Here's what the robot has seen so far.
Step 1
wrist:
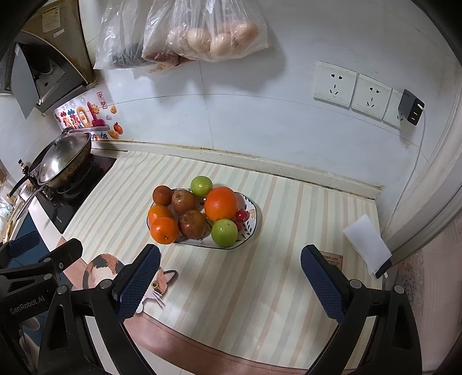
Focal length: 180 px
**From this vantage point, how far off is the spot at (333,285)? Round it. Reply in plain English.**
That's 3 inches.

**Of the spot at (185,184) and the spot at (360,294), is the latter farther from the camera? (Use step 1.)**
Nope.

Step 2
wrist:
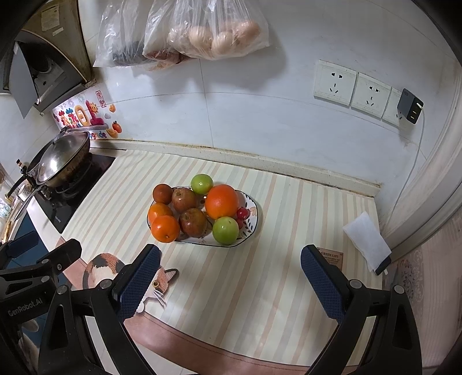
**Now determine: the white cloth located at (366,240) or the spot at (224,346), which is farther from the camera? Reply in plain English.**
The white cloth located at (366,240) is the more distant one.

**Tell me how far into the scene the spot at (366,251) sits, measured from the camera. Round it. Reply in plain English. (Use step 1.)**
The depth is 13 inches.

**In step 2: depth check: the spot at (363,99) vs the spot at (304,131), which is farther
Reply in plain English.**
The spot at (304,131) is more distant.

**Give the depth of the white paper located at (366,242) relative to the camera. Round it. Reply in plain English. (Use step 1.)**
The white paper located at (366,242) sits about 13 inches away.

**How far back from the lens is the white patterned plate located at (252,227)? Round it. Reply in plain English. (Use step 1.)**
Close to 15 inches.

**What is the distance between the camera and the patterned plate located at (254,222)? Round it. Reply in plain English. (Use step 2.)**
16 inches, roughly.

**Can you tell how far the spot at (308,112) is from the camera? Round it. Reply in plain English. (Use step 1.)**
The spot at (308,112) sits about 14 inches away.

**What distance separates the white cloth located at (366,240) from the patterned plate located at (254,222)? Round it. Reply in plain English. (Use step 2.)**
My estimate is 12 inches.

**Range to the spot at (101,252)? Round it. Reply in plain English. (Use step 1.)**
That's 15 inches.

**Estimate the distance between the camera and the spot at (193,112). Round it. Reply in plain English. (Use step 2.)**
Depth: 18 inches.

